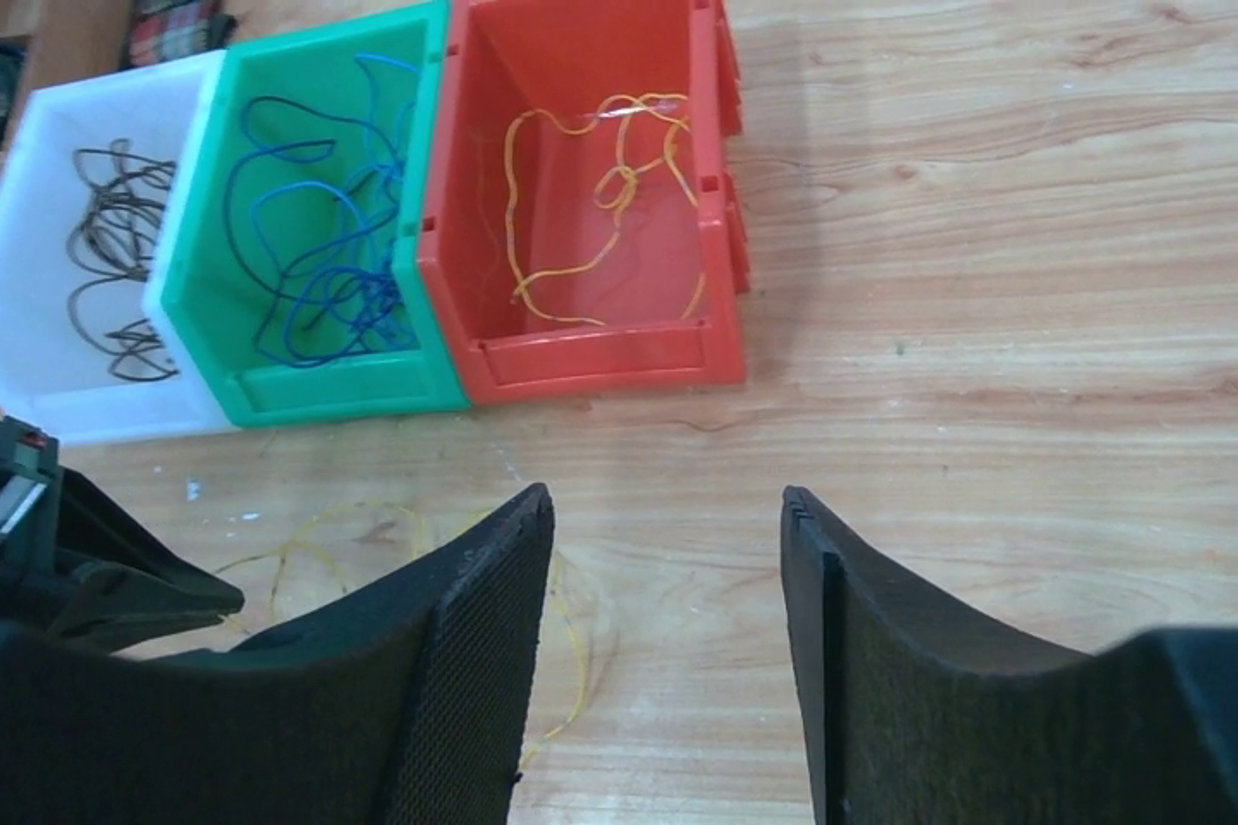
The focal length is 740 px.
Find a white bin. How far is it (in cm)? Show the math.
Location: (43, 377)
Edges: (98, 78), (104, 441)
Size in pixels = sqrt((104 - 98)^2 + (441 - 78)^2) = 363 px
Physical size: about 18.5 cm
Distance from the camera = focal length * physical size / size in pixels = 740 * 18.5 / 363 = 37.7 cm
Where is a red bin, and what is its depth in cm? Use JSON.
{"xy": [585, 267], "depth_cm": 34.1}
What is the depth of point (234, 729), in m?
0.048
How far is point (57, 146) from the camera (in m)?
0.380
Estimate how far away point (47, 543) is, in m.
0.192
